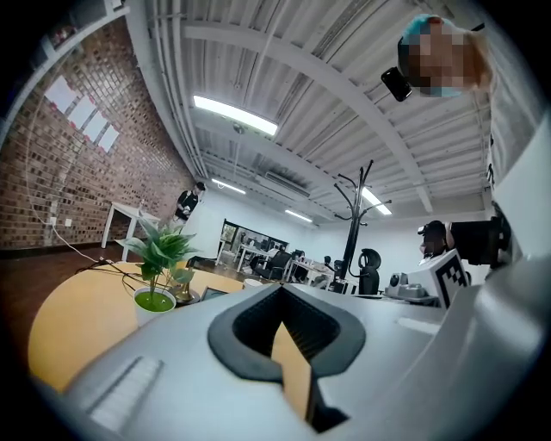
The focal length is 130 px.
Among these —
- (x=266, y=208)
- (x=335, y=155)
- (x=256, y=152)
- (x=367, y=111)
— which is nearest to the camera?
(x=367, y=111)

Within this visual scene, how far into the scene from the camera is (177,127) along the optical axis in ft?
7.091

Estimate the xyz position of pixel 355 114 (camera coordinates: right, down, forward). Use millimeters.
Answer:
(1055, -1458, 1391)

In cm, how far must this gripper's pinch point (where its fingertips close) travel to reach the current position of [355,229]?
77.1

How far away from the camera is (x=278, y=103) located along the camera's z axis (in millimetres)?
1641

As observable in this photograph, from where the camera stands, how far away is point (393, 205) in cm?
305.9

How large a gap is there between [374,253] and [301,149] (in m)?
2.381

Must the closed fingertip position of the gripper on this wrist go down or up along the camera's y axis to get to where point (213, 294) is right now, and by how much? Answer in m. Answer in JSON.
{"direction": "down", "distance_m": 0.231}

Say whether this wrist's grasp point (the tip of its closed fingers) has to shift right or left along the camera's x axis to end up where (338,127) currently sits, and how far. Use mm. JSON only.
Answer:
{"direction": "right", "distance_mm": 925}

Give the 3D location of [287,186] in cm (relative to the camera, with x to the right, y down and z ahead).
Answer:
(24.4, -89.6, 357.3)

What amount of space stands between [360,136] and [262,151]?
183.1 cm

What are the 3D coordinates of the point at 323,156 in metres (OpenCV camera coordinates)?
(0.910, -1.293, 2.500)

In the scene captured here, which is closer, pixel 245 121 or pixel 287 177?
pixel 245 121

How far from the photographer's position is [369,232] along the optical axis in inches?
140.32

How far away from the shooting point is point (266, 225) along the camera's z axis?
5.014 m

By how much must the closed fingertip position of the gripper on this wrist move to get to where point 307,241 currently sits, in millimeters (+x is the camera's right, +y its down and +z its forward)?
(1127, 852, 5004)

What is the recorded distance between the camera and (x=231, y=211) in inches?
190.82

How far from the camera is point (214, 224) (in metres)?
0.429

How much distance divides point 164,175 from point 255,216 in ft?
10.683

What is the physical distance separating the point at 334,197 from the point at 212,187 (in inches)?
176.61

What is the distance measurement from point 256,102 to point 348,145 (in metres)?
1.706

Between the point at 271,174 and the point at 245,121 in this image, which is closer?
the point at 245,121

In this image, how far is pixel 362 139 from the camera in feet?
5.729

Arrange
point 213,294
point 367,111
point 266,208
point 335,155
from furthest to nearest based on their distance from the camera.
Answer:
point 266,208 > point 335,155 > point 367,111 > point 213,294

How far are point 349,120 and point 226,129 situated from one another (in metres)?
2.178

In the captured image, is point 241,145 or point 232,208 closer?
point 241,145

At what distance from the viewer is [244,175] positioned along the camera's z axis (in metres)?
3.867
